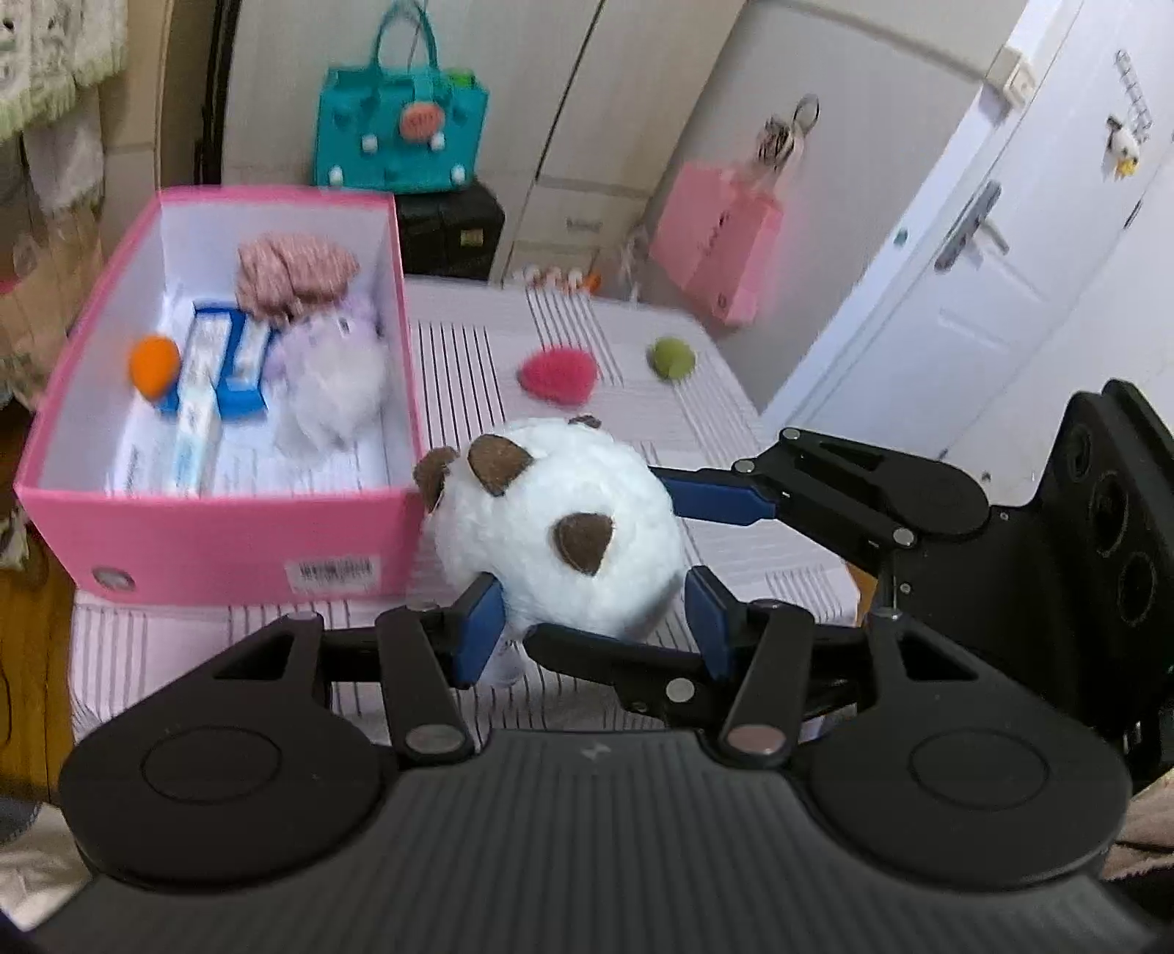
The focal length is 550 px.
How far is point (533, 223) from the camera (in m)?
1.255
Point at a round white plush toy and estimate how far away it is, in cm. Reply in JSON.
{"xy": [557, 529], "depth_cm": 14.9}
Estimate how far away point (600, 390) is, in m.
0.492
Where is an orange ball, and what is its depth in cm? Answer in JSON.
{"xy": [153, 362], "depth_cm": 28.5}
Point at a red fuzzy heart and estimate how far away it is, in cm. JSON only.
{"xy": [557, 374], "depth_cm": 44.0}
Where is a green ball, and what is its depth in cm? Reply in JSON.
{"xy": [672, 358], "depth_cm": 52.4}
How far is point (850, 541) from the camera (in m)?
0.164
